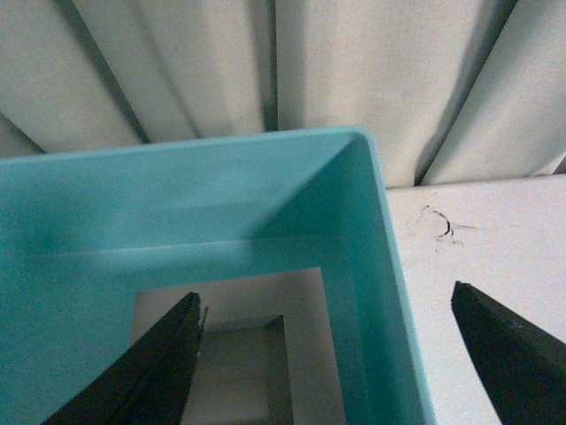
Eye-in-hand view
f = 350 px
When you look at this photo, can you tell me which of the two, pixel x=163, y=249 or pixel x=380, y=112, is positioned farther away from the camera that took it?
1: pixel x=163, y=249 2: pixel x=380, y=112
1
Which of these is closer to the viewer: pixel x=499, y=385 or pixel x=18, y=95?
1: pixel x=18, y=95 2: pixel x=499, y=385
2
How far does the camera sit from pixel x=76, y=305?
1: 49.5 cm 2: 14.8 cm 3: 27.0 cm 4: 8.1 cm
3
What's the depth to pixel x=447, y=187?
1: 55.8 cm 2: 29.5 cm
2
